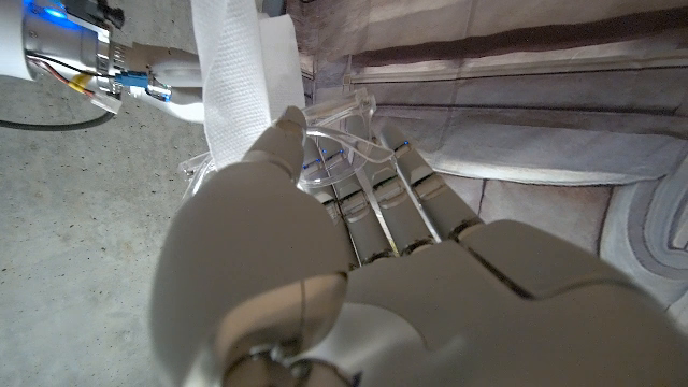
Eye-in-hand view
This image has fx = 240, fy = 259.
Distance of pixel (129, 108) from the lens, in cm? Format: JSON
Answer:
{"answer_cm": 62.8}
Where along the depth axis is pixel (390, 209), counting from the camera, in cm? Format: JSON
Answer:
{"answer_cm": 12.0}
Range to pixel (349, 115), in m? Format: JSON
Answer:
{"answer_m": 0.141}
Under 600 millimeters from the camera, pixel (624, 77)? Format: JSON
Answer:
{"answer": true}
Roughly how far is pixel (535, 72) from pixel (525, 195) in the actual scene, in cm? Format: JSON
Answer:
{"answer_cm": 18.7}
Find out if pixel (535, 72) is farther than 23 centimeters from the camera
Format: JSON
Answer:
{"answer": true}
